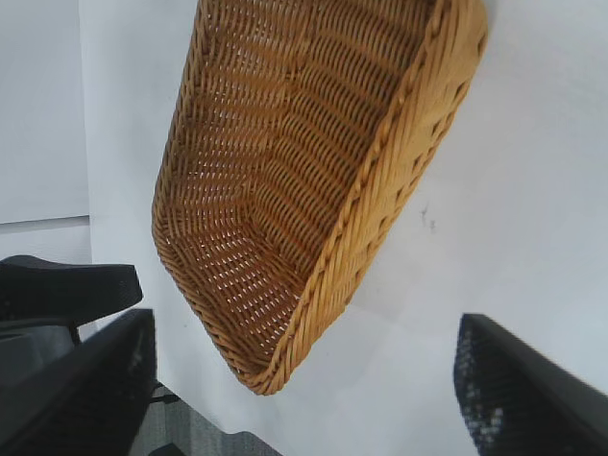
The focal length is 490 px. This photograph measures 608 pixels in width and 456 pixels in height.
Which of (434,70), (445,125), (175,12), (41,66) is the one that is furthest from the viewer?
(41,66)

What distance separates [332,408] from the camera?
1.258 feet

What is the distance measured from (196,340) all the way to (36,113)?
396mm

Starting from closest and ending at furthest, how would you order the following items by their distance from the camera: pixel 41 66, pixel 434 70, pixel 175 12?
pixel 434 70, pixel 175 12, pixel 41 66

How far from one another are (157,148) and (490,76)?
1.264 feet

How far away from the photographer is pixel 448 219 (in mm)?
300

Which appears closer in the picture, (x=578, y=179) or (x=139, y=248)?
(x=578, y=179)

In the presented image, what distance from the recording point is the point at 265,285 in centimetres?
37.8

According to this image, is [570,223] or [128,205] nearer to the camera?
[570,223]

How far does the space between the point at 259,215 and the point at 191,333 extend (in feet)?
0.612

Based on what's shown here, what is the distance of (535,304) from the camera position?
266 mm

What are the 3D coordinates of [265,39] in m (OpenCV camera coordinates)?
(-0.027, -0.134, 0.350)

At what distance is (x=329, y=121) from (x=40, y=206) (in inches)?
20.28

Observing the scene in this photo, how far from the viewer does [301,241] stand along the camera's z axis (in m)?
0.383

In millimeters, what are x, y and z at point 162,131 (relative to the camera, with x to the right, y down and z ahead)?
(-155, -107, 541)

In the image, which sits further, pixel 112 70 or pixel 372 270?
pixel 112 70

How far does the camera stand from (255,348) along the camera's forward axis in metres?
0.323

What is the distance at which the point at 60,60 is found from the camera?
0.676m

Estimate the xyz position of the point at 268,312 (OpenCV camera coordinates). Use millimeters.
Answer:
(-26, 61, 359)

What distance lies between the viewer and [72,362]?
0.300 ft

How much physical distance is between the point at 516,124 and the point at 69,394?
25.3cm

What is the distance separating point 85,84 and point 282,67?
0.438 metres

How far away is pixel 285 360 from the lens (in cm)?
28.0
